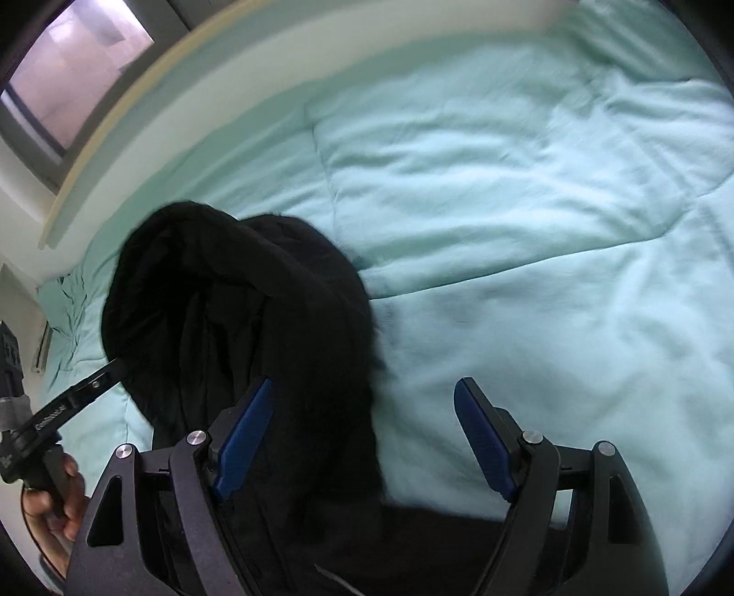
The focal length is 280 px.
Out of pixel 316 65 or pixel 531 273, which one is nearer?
pixel 531 273

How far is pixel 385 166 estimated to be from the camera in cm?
25.5

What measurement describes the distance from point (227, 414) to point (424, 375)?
0.456 ft

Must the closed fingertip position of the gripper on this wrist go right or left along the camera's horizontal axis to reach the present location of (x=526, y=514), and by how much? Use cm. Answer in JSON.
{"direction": "right", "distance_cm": 3.4}

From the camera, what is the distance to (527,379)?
160 millimetres

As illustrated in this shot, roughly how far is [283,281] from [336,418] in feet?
0.301

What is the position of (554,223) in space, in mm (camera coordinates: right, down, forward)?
(152, -65, 183)

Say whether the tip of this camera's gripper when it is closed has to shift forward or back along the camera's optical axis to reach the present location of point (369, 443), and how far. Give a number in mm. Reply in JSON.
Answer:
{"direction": "forward", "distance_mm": 49}

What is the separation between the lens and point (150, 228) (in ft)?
0.517

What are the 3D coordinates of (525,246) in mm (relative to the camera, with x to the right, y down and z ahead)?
(122, -44, 188)

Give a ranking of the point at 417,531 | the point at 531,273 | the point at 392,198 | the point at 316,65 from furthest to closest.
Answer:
1. the point at 316,65
2. the point at 392,198
3. the point at 531,273
4. the point at 417,531

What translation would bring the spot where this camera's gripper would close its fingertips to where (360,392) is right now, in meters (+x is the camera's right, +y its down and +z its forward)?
(-0.004, 0.022, 0.053)

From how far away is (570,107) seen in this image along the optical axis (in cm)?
20.0

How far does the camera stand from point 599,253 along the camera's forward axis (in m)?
0.162

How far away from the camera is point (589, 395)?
0.137 m

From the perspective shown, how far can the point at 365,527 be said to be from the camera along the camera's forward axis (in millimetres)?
147

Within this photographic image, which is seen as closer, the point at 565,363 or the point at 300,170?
the point at 565,363

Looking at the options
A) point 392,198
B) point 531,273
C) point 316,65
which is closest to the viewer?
point 531,273

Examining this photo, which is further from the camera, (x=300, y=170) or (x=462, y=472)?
(x=300, y=170)

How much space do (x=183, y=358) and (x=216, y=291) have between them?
0.226ft

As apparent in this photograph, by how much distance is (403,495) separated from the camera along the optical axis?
0.165 meters

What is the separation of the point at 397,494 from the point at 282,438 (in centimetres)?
9.1

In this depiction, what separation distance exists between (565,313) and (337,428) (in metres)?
0.175

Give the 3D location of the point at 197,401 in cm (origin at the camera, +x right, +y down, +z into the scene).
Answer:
(-14.3, 8.3, 19.9)

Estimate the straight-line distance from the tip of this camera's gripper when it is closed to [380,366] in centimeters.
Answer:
7.4

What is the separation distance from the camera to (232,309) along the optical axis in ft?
0.693
